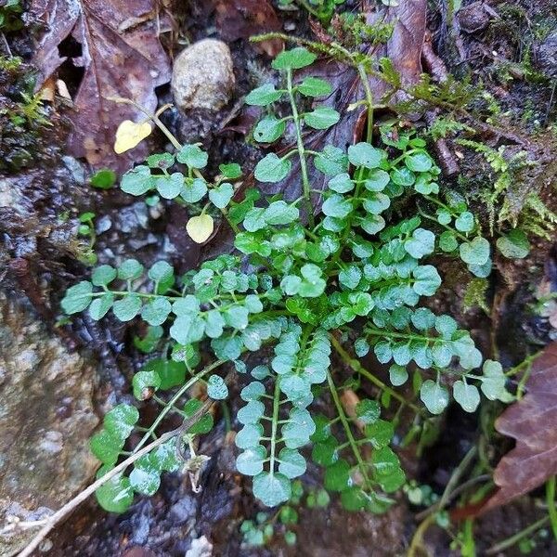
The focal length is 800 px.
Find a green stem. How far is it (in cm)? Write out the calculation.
Location: (301, 147)
Endpoints: (290, 69), (312, 226)
Size in the image = sqrt((312 - 290)^2 + (226 - 69)^2) = 159 px
Real size: about 4.8 cm
Depth = focal length * real size / size in the image = 800 * 4.8 / 159 = 24.2 cm
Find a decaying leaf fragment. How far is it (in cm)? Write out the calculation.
Location: (131, 135)
Endpoints: (114, 148), (148, 123)
Size in the image = sqrt((148 - 114)^2 + (148 - 123)^2) = 42 px
Real size: about 1.3 cm
Depth = focal length * real size / size in the image = 800 * 1.3 / 42 = 24.8 cm
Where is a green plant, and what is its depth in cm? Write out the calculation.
Location: (296, 307)
Endpoints: (122, 508), (408, 133)
Size in the image = sqrt((408 - 122)^2 + (508 - 133)^2) = 472 px
Real size: about 14.1 cm
Depth = focal length * real size / size in the image = 800 * 14.1 / 472 = 23.9 cm
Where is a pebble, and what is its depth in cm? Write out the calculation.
Location: (203, 76)
Endpoints: (190, 109), (216, 40)
Size in the image = sqrt((216 - 190)^2 + (109 - 40)^2) = 74 px
Real size: about 2.4 cm
Depth = focal length * real size / size in the image = 800 * 2.4 / 74 = 25.9 cm
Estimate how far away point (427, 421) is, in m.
0.30
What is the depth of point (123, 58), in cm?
26.3
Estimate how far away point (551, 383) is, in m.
0.27
